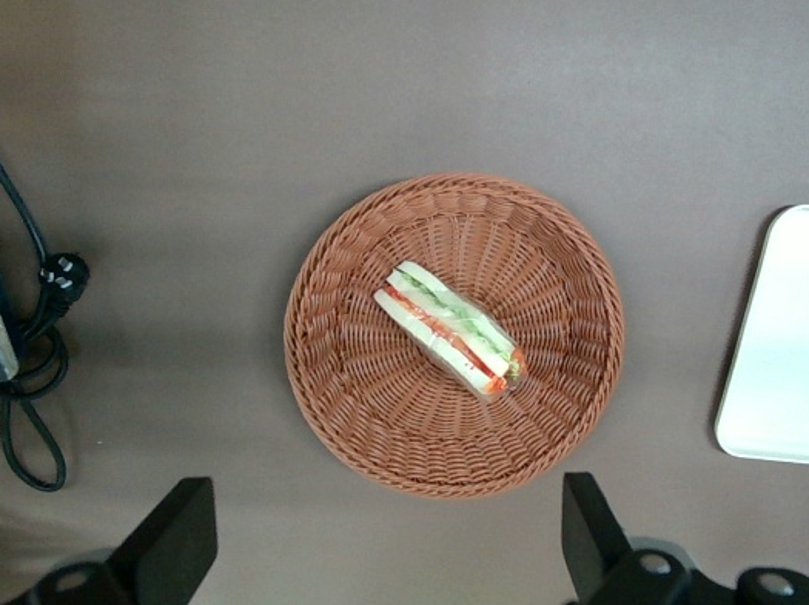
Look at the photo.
If a camera held a short fixed distance away must tile images to capture a whole object, which of the sandwich or the basket near (355, 416) would need more tiles?

The basket

When sorting by increasing size, is it an error if the basket near (355, 416) comes later than the sandwich?

No

